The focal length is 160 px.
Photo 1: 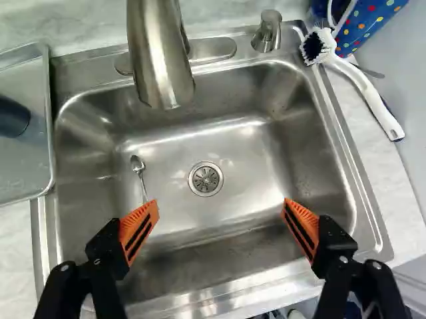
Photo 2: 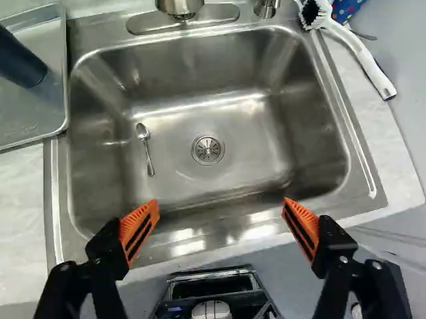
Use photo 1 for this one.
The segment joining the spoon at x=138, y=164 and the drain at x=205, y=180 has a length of two hundred fourteen millimetres.
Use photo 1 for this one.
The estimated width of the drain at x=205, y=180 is one hundred thirteen millimetres.
